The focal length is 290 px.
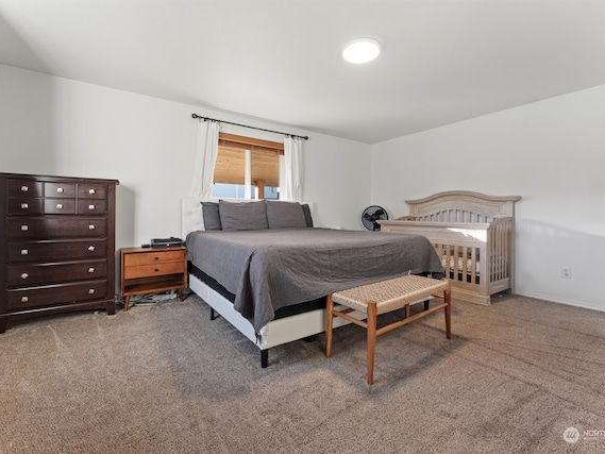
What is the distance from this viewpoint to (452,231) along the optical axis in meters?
3.26

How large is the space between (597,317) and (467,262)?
113 cm

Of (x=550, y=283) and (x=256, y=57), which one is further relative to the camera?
(x=550, y=283)

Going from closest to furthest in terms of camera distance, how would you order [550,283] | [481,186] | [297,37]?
[297,37], [550,283], [481,186]

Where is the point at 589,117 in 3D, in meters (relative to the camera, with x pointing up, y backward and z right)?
(1.12, -2.94, 2.95)

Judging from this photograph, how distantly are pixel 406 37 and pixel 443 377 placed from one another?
2289mm

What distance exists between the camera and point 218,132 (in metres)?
3.58

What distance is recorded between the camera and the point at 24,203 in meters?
2.26

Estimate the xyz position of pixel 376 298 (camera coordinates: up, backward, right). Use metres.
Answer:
(-0.43, -1.74, 0.45)

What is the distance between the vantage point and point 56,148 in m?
2.75

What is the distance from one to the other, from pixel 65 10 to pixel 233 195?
2.30m

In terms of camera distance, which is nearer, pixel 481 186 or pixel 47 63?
pixel 47 63

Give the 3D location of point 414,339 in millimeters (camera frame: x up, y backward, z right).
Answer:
(-837, -2126, 832)

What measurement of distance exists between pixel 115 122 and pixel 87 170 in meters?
0.58

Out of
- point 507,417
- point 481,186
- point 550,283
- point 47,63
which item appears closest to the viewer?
point 507,417

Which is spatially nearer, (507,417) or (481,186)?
(507,417)

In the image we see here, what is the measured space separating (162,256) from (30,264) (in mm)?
970

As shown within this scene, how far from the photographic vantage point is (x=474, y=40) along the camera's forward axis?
2.12 m

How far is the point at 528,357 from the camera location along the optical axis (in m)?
1.86

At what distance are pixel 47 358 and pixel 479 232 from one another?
380 centimetres

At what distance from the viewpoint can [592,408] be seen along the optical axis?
4.53ft

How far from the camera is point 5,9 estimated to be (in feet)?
5.99

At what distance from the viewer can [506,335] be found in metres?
2.21
